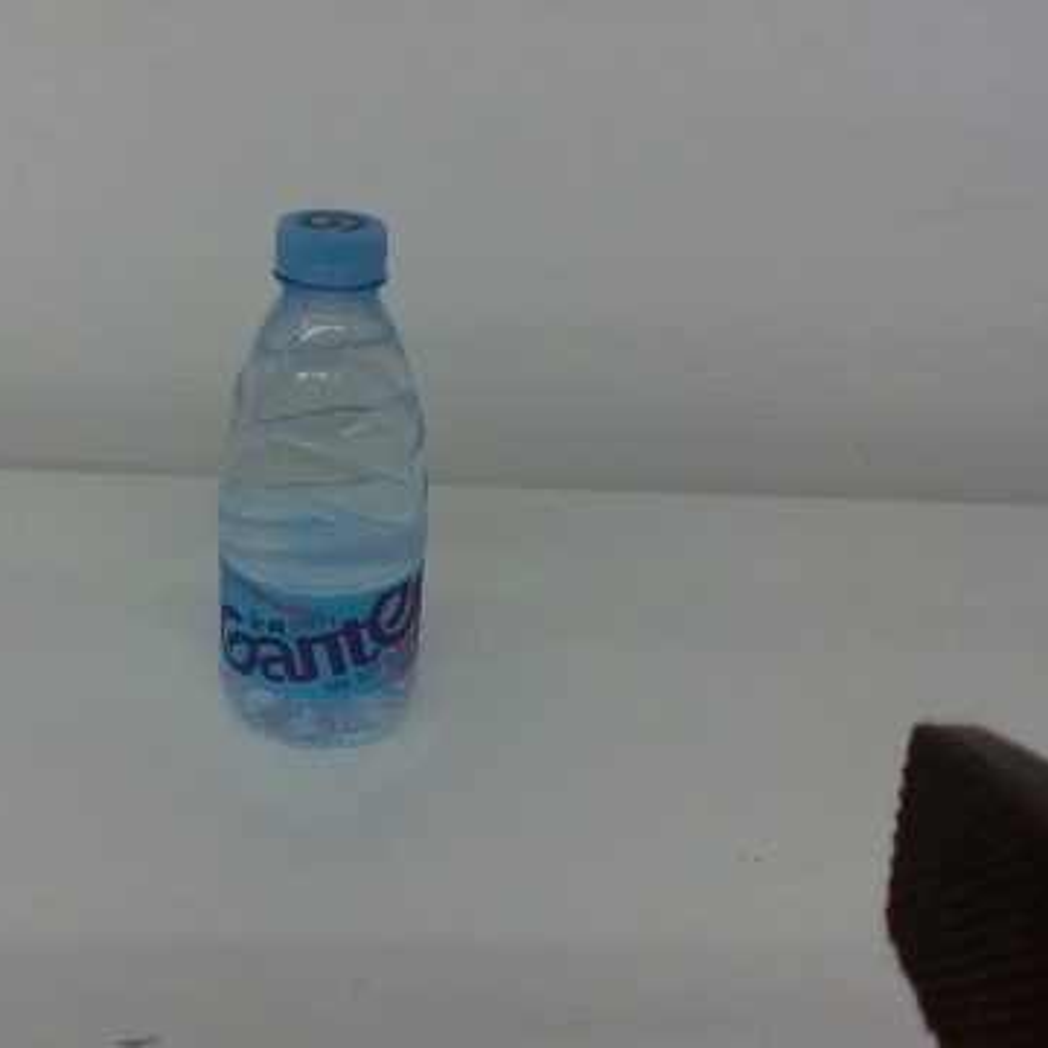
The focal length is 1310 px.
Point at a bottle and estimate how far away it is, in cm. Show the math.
Pixel: (321, 496)
Opposite edges: (323, 211), (323, 746)
Apparent size = 746 - 211 = 535 px
True size: about 16.8 cm
Depth = focal length * true size / apparent size = 1310 * 16.8 / 535 = 41.1 cm
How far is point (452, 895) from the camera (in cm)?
38.3
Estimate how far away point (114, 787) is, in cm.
41.6
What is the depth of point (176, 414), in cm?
65.7
